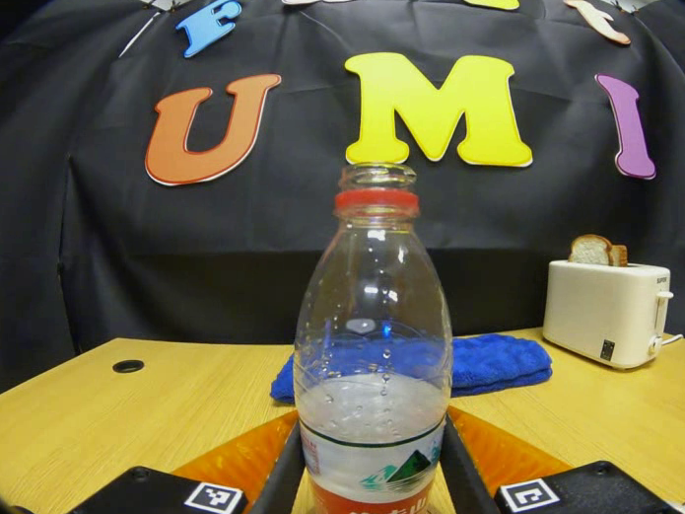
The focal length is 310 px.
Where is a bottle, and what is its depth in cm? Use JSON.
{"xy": [372, 329], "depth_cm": 9.2}
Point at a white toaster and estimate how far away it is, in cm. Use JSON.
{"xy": [603, 299], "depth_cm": 34.6}
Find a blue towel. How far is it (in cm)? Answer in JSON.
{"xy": [499, 360], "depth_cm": 33.5}
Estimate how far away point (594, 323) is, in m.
0.361
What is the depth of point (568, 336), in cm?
41.5
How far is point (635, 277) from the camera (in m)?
0.295
